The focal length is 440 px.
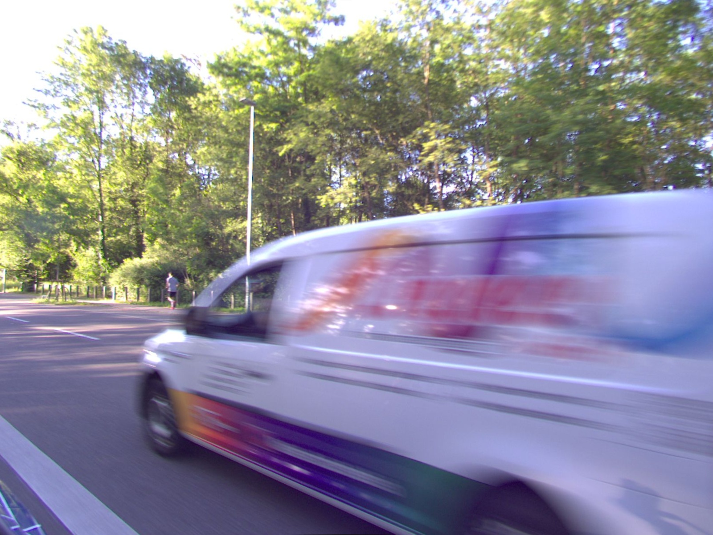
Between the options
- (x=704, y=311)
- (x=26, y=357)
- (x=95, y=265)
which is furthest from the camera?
(x=95, y=265)

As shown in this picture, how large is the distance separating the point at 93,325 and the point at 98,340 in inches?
166

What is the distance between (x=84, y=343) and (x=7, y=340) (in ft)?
7.38

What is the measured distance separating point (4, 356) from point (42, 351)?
79 cm

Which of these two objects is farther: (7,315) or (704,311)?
(7,315)

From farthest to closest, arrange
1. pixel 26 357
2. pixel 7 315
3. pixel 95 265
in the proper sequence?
pixel 95 265 > pixel 7 315 > pixel 26 357

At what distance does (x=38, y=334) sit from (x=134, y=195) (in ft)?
79.5

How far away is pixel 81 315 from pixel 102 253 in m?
18.4

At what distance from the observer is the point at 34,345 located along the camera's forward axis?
9875 millimetres

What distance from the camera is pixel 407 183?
28533mm

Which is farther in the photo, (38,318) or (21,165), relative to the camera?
(21,165)

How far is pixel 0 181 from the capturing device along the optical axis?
1497 inches

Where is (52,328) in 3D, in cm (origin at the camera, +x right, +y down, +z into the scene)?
(-890, 174, 1285)

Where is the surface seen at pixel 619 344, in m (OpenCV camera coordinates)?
(0.90, 0.26, 1.54)

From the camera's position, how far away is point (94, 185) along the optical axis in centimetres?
3325

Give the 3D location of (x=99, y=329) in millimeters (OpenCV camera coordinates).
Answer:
(-7546, 1756, 12910)

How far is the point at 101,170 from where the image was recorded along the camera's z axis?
30.7m

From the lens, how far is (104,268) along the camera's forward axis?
3274cm

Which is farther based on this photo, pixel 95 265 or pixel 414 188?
pixel 95 265

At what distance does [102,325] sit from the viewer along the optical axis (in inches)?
547

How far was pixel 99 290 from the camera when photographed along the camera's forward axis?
33.8m

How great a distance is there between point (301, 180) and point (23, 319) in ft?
46.7

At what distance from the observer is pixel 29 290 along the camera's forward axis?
39.9 meters
